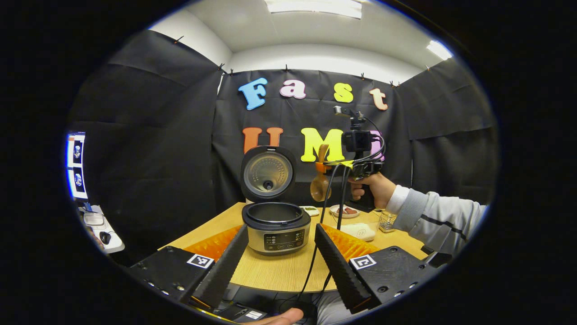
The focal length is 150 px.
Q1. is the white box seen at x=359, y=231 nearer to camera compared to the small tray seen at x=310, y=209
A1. yes

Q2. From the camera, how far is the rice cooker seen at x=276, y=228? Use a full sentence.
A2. Seen from the camera, the rice cooker seen at x=276, y=228 lies at a depth of 0.357 meters.

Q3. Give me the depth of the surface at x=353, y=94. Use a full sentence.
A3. The estimated depth of the surface at x=353, y=94 from the camera is 1.098 meters.

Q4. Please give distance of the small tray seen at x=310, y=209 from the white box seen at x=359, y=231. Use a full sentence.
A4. Going straight from the small tray seen at x=310, y=209 to the white box seen at x=359, y=231 covers 0.454 meters.

